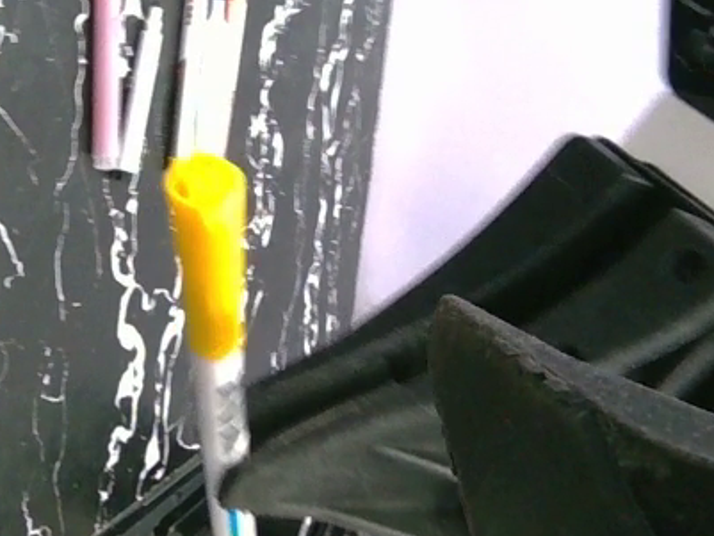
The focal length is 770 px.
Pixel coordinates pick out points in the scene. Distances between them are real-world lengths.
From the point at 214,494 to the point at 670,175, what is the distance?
0.137 meters

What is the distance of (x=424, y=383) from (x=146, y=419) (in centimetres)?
27.9

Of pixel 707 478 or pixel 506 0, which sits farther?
pixel 506 0

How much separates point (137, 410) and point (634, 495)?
0.363 meters

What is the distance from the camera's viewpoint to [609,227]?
7.88 inches

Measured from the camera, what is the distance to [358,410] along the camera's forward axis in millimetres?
179

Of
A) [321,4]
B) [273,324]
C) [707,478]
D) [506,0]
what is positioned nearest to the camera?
[707,478]

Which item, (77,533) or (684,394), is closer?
(684,394)

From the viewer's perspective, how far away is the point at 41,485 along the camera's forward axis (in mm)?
341

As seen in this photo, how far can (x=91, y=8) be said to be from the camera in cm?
30.7

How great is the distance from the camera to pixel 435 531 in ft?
0.636

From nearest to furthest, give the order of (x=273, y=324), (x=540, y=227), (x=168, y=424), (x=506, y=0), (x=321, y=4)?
(x=540, y=227) → (x=168, y=424) → (x=321, y=4) → (x=273, y=324) → (x=506, y=0)

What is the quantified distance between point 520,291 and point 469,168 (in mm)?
551

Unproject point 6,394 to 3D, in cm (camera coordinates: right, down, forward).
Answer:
(-14.6, 5.4, 30.6)

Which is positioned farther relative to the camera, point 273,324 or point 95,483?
point 273,324

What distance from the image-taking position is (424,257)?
76.3 centimetres

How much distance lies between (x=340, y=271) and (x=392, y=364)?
0.514m

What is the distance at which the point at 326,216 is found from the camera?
638 mm

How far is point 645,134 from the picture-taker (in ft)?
0.714

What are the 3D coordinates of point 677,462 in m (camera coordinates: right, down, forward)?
(0.029, 0.018, 0.080)

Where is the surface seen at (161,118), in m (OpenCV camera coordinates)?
(-0.099, -0.075, 0.376)

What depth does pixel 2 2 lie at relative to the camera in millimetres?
257

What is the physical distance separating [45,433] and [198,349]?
228 millimetres
